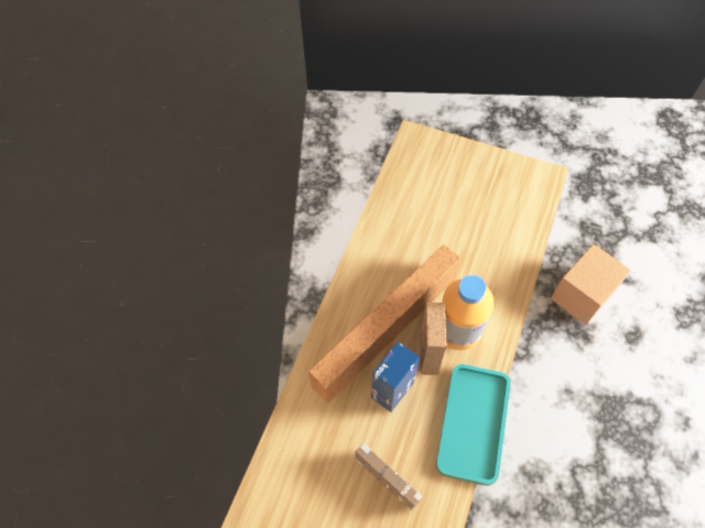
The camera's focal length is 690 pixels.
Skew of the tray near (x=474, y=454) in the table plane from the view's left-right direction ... 77°
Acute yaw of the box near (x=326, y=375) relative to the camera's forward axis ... 46°
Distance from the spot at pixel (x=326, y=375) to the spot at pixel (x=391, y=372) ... 3.2 in
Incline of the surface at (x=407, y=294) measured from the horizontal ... 0°
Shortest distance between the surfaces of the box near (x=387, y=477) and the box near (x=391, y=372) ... 2.2 in
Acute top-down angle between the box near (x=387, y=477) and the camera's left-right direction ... 43°
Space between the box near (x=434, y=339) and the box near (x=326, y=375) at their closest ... 0.7 in
